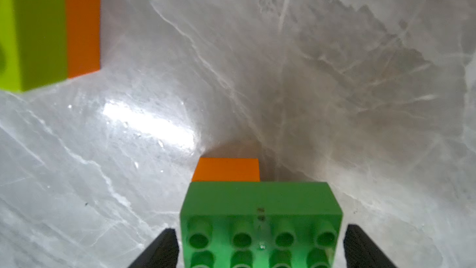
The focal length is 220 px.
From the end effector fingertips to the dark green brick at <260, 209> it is 19 millimetres.
